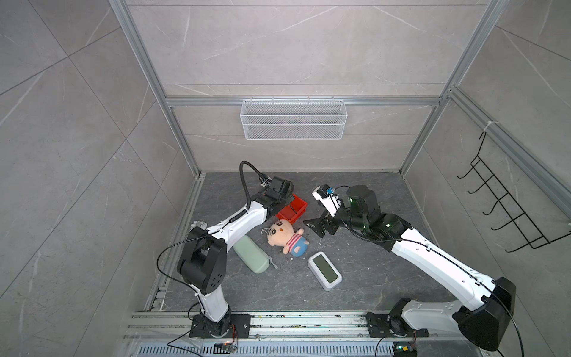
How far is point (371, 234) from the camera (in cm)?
53.1
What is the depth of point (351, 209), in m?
0.585
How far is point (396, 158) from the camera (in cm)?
121.2
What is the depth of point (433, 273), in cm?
46.5
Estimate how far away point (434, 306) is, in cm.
56.1
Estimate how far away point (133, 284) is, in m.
0.782
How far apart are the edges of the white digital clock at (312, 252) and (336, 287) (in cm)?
15.2
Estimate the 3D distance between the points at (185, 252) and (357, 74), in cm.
86.9
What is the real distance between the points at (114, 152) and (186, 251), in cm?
47.1
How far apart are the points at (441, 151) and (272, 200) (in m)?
0.833
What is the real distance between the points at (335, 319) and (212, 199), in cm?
77.6
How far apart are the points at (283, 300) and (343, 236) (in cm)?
37.4
